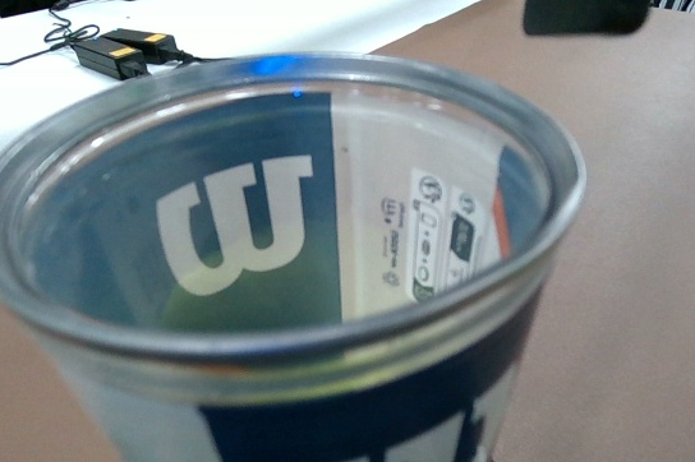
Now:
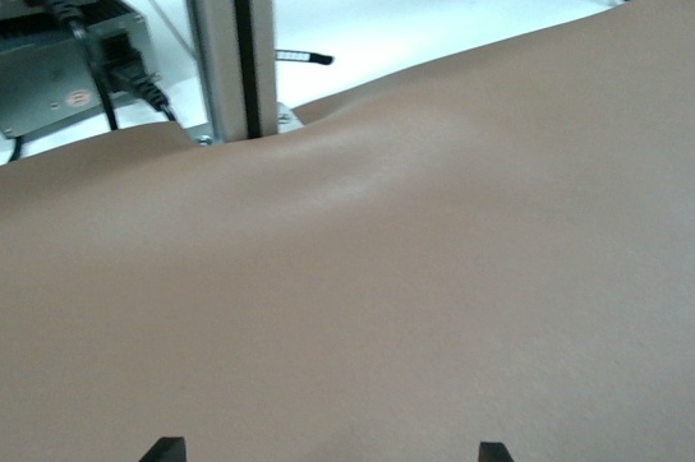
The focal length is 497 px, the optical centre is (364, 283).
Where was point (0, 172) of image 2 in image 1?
out of view
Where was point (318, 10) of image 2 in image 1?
out of view
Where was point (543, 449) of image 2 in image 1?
out of view
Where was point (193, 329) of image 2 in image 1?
out of view
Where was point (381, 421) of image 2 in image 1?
out of view
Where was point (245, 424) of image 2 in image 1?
out of view
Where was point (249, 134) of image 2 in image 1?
out of view
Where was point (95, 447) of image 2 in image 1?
out of view
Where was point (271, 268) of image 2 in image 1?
out of view
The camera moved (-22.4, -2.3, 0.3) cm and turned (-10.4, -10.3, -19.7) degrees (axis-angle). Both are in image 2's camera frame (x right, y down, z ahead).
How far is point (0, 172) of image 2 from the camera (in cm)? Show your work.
In image 1: out of view, so can't triangulate
Depth by eye ≈ 30.4 cm
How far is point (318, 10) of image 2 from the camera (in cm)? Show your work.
In image 1: out of view, so can't triangulate
Depth by eye ≈ 47.6 cm
